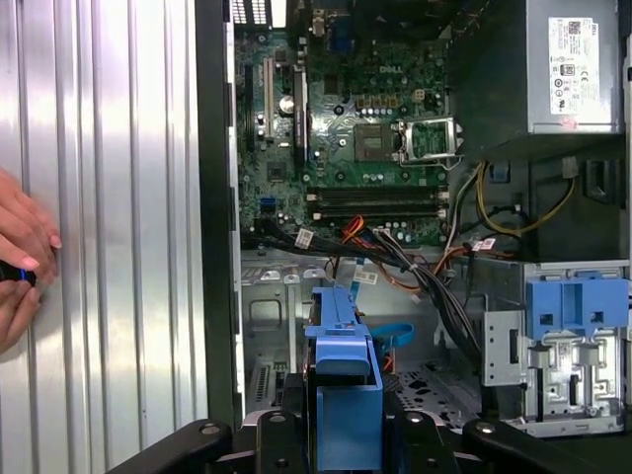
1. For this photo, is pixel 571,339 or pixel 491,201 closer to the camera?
pixel 571,339
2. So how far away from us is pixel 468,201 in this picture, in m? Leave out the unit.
0.463
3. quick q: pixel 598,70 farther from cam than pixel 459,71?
no
